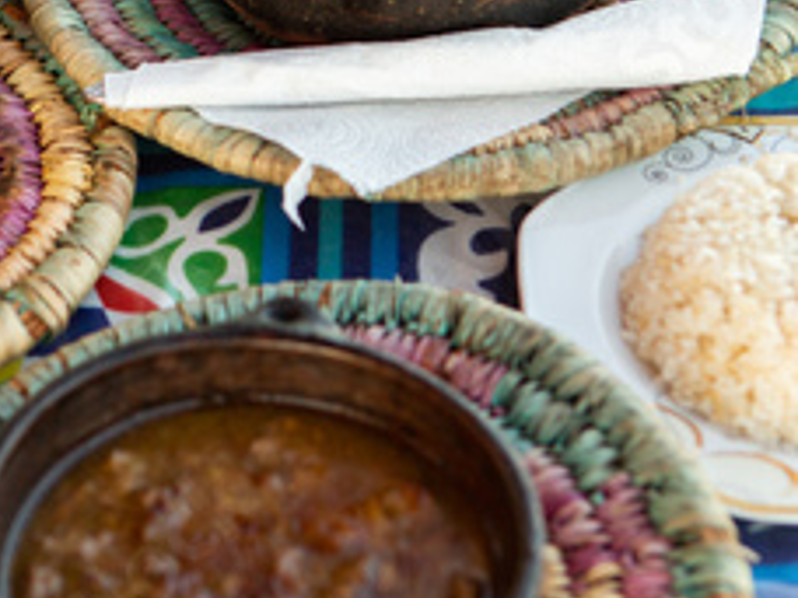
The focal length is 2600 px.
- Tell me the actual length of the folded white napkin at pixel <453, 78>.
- 24.1 cm
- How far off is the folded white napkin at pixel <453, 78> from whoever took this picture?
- 94.7 cm
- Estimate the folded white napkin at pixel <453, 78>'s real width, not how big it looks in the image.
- 4.1 cm
